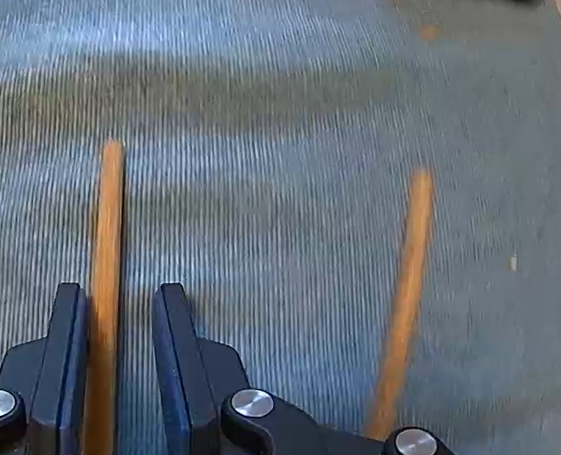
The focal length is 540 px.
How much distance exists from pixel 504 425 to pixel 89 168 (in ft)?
0.455

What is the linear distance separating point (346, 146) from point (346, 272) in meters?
0.036

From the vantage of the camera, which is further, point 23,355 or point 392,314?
point 392,314

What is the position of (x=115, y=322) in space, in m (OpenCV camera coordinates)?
(-0.039, 0.023, 0.124)

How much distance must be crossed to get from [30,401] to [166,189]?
0.073 m

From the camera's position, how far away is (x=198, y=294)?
13.1 centimetres

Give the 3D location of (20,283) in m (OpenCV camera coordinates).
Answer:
(-0.064, 0.015, 0.122)

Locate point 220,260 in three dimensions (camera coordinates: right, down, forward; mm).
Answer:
(-15, 8, 135)

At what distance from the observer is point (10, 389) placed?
74mm

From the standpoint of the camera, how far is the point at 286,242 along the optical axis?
0.140 metres

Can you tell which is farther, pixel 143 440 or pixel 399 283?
pixel 399 283

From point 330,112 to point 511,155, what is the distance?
0.064 metres

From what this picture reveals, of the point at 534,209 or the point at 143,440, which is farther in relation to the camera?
the point at 534,209

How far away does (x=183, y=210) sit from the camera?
136 mm

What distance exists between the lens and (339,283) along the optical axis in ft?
0.458

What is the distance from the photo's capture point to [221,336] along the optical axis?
0.426 feet

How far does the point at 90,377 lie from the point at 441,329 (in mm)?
92

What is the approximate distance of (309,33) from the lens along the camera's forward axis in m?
0.160

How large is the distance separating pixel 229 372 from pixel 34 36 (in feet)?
0.379

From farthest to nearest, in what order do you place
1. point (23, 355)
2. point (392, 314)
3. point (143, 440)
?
point (392, 314) → point (143, 440) → point (23, 355)

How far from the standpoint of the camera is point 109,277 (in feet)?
0.413

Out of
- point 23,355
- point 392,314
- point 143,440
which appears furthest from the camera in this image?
point 392,314

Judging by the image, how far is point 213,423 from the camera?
0.257ft
